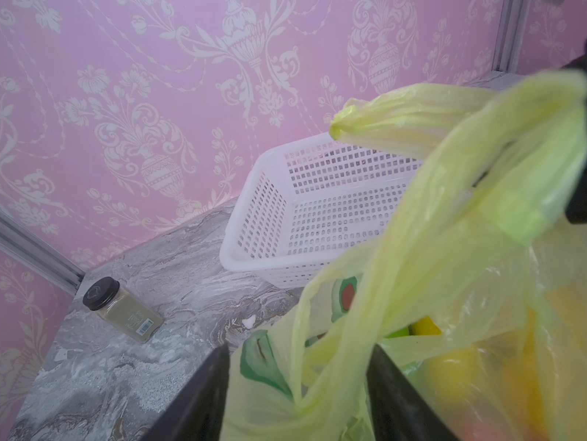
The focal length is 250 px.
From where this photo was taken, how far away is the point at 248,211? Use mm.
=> Approx. 381 mm.
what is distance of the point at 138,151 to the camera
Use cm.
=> Approx. 52.4 cm.
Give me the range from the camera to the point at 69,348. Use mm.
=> Approx. 444 mm.
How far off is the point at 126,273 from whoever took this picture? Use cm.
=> Approx. 54.2 cm.
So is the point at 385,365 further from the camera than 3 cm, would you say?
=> Yes.
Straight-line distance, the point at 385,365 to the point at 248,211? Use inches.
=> Approx. 12.7 in.
